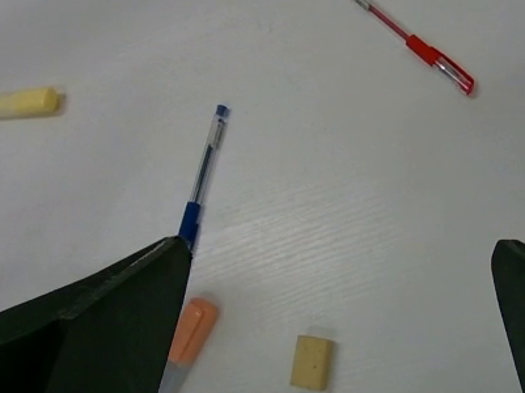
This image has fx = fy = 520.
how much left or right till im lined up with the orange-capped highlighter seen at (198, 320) Left: 4 inches
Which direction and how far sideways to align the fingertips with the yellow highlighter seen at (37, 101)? Left: 11 inches
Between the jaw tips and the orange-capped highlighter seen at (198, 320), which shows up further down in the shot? The orange-capped highlighter seen at (198, 320)
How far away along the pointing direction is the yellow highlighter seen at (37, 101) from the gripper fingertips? 11 inches
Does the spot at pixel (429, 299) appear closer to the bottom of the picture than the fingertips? Yes
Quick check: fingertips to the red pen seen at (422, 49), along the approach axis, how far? 10 inches
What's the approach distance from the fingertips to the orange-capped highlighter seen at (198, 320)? 3 inches
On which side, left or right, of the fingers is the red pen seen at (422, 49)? Right
